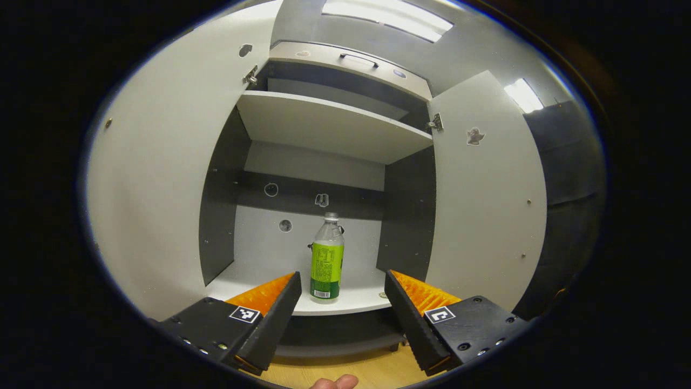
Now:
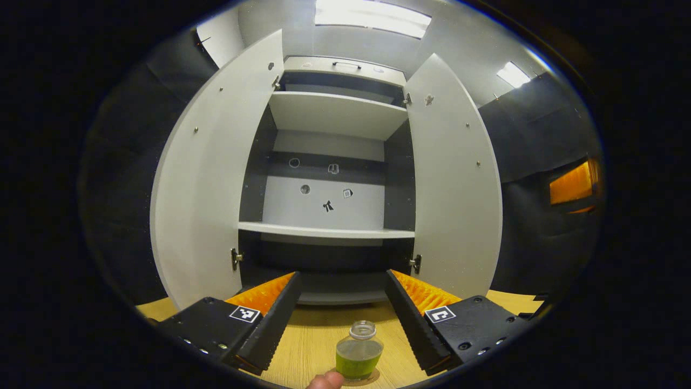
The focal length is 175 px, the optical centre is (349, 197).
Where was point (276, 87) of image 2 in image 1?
[251, 84]
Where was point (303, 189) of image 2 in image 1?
[282, 226]
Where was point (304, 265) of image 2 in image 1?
hidden
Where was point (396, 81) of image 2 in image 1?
[420, 93]
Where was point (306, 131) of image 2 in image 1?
[289, 145]
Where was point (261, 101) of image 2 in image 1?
[219, 108]
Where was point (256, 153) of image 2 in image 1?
[215, 190]
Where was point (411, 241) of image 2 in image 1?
hidden
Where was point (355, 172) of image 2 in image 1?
[349, 204]
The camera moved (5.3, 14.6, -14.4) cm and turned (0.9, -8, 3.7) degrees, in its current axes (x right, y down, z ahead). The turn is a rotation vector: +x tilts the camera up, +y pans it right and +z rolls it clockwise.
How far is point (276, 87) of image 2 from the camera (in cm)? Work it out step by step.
Match in image 1: (251, 84)
Lens distortion: too large to triangulate
Depth: about 40.1 cm
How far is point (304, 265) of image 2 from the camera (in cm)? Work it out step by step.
Match in image 1: hidden, so can't triangulate
Depth: about 59.5 cm
